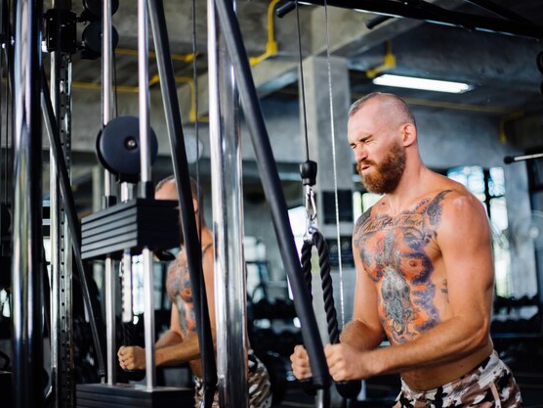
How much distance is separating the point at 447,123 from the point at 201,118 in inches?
146

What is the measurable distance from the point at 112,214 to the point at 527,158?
384cm

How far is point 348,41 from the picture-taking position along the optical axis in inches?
288

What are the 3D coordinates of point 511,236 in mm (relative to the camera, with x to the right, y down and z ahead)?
(3628, 488, 11261)

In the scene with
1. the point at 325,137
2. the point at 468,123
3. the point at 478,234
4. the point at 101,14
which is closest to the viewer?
the point at 478,234

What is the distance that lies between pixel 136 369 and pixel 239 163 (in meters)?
0.75

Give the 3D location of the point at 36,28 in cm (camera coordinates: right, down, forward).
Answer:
(-42, -31, 132)

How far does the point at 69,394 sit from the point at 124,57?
5751mm

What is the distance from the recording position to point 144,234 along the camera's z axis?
1.12 meters

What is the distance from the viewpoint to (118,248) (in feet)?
3.84

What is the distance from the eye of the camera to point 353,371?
1612mm

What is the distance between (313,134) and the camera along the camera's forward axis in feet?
25.0

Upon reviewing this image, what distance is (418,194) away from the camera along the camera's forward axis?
268cm

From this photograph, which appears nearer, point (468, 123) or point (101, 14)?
point (101, 14)

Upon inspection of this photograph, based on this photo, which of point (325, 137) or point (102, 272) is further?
point (102, 272)

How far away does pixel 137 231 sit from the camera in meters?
1.12

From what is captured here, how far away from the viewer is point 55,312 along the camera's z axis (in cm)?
263

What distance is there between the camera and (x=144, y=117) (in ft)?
4.00

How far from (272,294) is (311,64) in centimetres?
618

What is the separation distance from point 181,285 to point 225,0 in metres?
2.50

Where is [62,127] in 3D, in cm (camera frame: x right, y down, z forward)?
(-82, -30, 293)

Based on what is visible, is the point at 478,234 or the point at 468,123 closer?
the point at 478,234

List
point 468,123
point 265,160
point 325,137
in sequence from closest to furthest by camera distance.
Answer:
point 265,160 < point 325,137 < point 468,123
